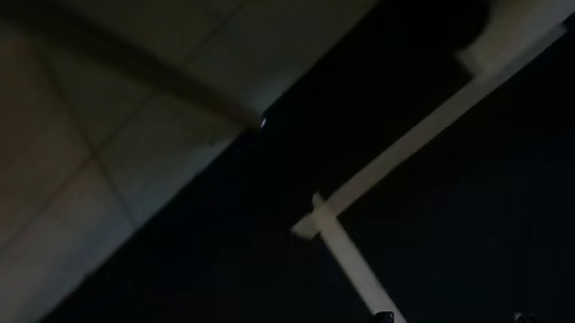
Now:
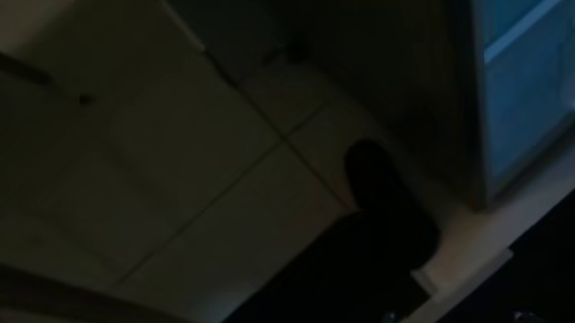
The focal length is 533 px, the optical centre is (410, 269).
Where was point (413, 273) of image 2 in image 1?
[457, 53]
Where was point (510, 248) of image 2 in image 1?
[564, 23]
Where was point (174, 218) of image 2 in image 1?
[223, 6]
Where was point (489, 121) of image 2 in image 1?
out of view
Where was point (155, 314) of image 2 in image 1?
[200, 82]
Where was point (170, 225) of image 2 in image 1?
[219, 13]
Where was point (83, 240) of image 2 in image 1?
[139, 33]
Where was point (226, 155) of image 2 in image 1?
out of view
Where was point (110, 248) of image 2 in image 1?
[164, 40]
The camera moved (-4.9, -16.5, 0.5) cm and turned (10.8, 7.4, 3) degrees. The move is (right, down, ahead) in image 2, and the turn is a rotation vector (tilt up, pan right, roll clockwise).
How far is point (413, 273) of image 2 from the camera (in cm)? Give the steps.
Match in image 1: (457, 53)
Lens distortion: small
With the camera's turn undone = (457, 53) rotated by (-10.8, -7.4, -3) degrees = (379, 163)
Shift in y = 163 - 273 = -110 px
Pixels from centre = 163 - 269 = -106 px
Depth = (focal length * move down - pixels from centre * move ahead) / shift = (533 * (-16.5) - (-106) * 0.5) / (-110) = (-8794.5 - (-53)) / (-110) = -8741.5 / (-110) = 79.5 cm
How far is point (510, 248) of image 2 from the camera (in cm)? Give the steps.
Match in image 1: (564, 23)
Lens distortion: small
With the camera's turn undone = (564, 23) rotated by (-10.8, -7.4, -3) degrees = (475, 136)
Shift in y = 136 - 248 = -112 px
Pixels from centre = 136 - 269 = -133 px
Depth = (focal length * move down - pixels from centre * move ahead) / shift = (533 * (-16.5) - (-133) * 0.5) / (-112) = (-8794.5 - (-66.5)) / (-112) = -8728 / (-112) = 77.9 cm
